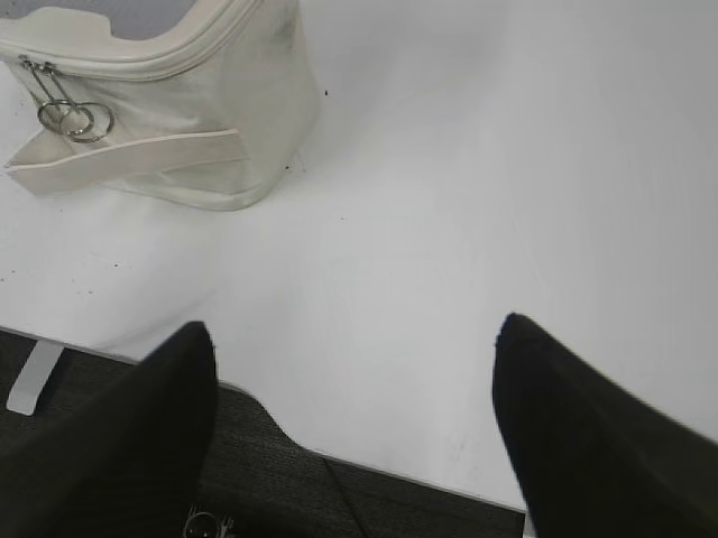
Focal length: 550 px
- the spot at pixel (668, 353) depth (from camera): 12.0 inches
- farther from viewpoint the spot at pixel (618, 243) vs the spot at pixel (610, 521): The spot at pixel (618, 243)
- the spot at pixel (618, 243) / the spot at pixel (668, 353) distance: 2.7 inches
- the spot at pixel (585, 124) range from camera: 14.9 inches
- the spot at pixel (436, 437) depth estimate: 11.8 inches
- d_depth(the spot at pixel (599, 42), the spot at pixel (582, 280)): 3.1 inches
